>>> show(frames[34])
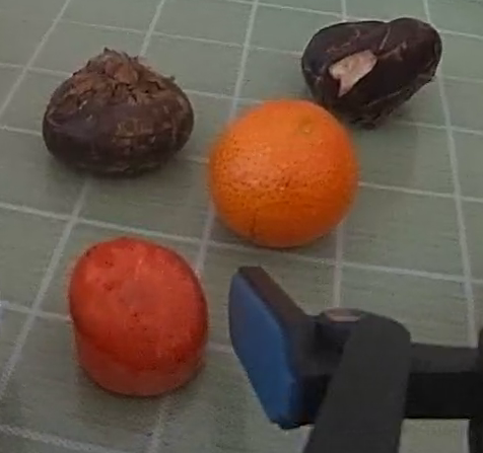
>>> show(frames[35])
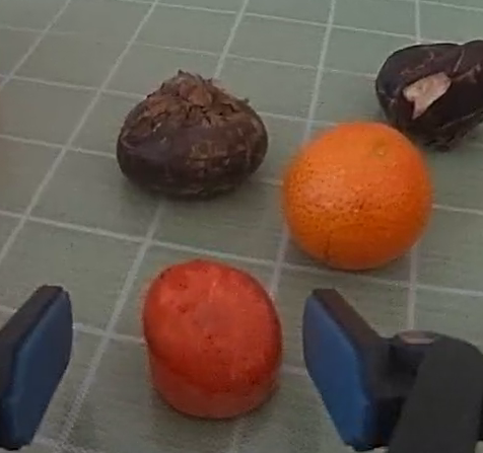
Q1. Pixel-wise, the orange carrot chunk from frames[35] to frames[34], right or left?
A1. left

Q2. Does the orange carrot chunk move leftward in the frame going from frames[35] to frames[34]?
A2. yes

